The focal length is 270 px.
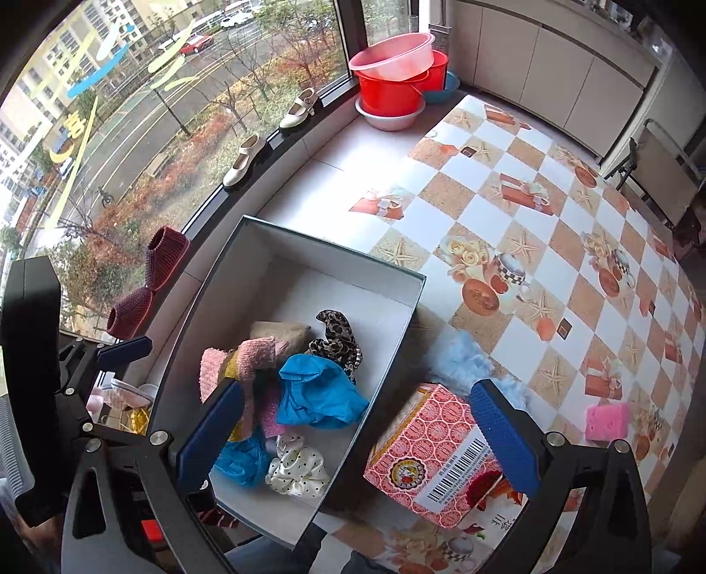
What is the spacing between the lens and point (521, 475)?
0.198ft

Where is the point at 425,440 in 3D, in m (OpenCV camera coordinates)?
(0.041, 0.083, 0.144)

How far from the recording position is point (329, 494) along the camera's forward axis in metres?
0.261

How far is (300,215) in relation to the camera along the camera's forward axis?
3.361 feet

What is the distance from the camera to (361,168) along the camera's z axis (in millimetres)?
1056

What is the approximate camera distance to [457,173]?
14.06 inches

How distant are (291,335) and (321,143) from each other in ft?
3.681

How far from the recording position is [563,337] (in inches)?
10.96

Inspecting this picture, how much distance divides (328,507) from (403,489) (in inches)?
7.39

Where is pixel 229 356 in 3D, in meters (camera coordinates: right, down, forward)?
(-0.114, 0.049, 0.223)

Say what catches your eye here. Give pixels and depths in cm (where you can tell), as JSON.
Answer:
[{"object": "checked tablecloth", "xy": [573, 220], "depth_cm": 31.4}, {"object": "pink carton", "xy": [423, 450], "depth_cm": 14.3}, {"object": "pink sponge", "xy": [607, 421]}]

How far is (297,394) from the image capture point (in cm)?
20.8

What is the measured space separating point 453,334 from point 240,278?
25.9 centimetres

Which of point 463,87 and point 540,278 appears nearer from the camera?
point 540,278

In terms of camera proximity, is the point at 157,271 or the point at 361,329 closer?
the point at 361,329

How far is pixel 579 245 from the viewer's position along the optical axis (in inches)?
11.99

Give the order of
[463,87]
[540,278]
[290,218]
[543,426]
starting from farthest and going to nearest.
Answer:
1. [463,87]
2. [290,218]
3. [540,278]
4. [543,426]

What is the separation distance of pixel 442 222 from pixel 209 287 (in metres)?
0.295
